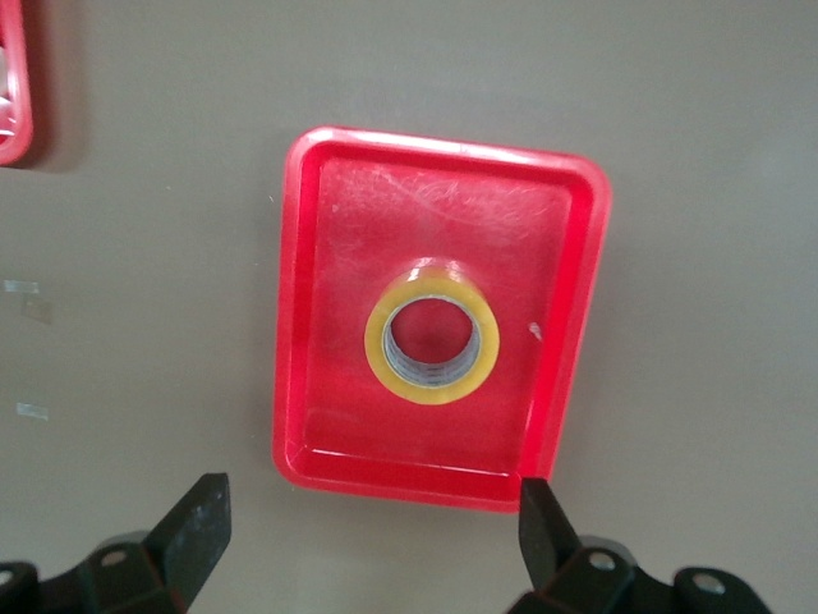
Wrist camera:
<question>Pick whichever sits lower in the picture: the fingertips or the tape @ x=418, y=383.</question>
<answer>the fingertips</answer>
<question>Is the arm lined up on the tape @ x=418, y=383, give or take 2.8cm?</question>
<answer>no</answer>
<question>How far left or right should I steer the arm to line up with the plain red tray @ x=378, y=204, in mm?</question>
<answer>15 left</answer>
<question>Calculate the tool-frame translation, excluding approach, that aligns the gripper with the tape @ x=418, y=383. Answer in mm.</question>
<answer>19 right; 35 down</answer>
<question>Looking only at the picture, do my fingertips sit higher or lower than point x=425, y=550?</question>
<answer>higher</answer>
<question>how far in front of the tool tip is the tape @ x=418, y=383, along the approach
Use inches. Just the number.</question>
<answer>10.3</answer>
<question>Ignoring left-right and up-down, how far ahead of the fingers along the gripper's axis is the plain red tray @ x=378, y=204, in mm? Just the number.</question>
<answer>284</answer>
